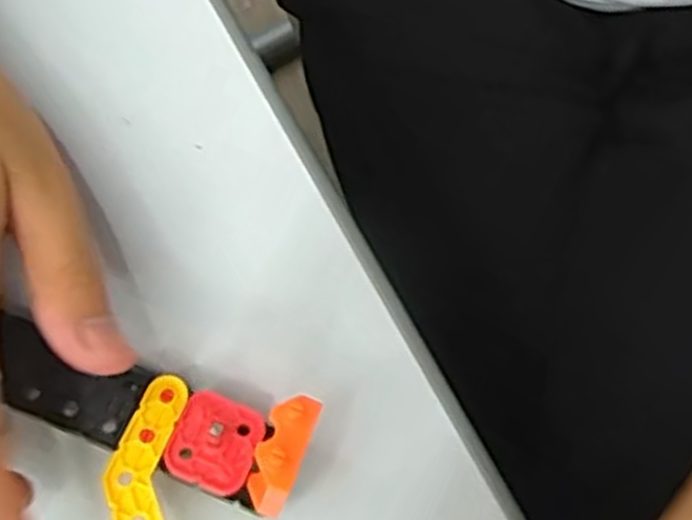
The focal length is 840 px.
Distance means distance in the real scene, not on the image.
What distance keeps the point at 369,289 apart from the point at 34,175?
0.11m

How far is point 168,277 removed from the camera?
27.8cm

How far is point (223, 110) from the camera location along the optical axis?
283 mm

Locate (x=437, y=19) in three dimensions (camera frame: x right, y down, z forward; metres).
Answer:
(0.050, -0.132, 0.449)

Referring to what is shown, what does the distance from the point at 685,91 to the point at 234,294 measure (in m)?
0.24

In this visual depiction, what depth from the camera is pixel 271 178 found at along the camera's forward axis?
280 mm

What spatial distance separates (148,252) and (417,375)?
0.10 metres

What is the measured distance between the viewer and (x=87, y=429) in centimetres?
26.2

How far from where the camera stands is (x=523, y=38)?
17.29 inches

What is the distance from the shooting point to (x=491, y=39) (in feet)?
1.46

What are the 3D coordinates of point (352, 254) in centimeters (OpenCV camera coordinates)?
(0.2, -0.3, 27.8)

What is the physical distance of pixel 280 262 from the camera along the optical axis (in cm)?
27.7

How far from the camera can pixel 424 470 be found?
0.28 meters

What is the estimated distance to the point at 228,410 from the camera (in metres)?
0.26

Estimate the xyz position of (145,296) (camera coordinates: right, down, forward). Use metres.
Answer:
(-0.065, 0.011, 0.279)

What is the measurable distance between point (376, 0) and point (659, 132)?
0.548 feet

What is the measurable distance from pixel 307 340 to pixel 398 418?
38 mm
